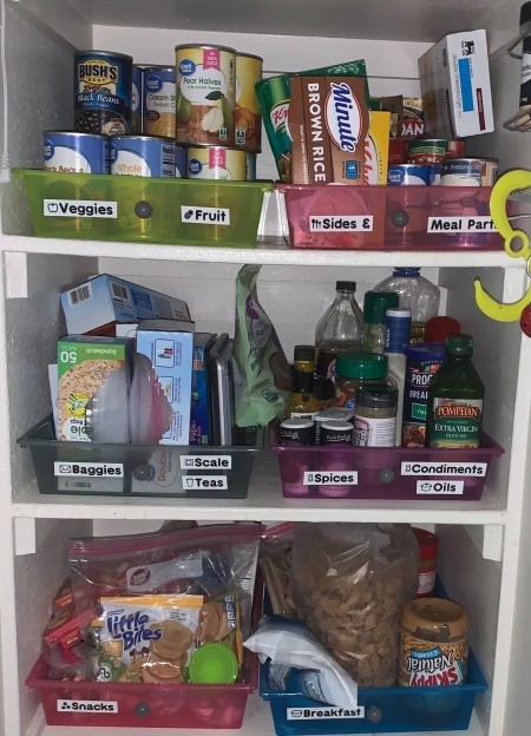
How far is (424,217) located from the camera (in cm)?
99

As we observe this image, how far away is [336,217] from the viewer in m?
0.98

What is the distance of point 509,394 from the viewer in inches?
40.8

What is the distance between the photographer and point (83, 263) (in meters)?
1.33

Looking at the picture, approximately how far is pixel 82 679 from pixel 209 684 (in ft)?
0.61

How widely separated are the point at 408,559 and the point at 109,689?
0.48 meters

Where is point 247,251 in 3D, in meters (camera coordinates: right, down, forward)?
(-0.02, -0.15, 0.96)

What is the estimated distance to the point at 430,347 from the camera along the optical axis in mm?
1104

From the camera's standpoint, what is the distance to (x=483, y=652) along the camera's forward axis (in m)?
1.12

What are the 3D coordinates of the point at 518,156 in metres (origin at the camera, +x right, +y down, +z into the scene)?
(0.34, -0.29, 1.03)

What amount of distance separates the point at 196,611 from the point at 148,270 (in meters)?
0.61

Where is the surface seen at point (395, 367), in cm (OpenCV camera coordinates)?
(19, 0, 112)

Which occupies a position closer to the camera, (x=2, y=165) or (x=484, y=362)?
(x=2, y=165)

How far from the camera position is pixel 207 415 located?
106 cm

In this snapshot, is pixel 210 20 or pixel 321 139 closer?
pixel 321 139

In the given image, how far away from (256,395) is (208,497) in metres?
0.16

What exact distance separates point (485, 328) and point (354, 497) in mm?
334

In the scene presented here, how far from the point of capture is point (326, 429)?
3.39ft

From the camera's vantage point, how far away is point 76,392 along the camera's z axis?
39.4 inches

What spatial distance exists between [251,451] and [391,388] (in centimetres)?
21

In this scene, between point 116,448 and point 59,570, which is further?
point 59,570
